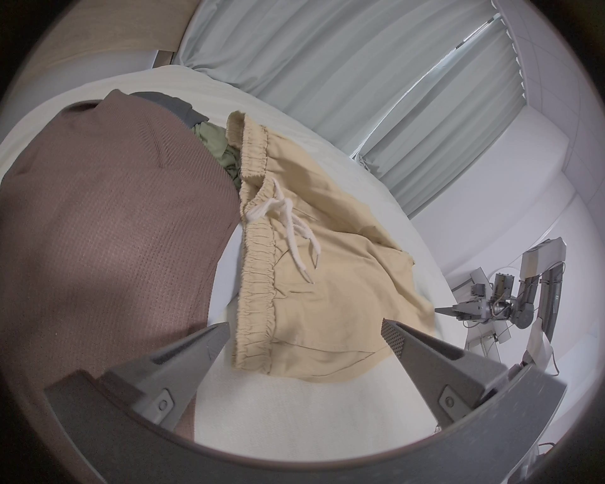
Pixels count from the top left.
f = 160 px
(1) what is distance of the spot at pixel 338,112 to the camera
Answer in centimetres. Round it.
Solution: 95 centimetres
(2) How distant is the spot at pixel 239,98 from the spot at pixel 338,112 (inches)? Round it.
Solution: 28 inches
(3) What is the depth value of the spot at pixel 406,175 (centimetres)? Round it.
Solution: 146 centimetres
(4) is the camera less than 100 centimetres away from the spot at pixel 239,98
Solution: yes
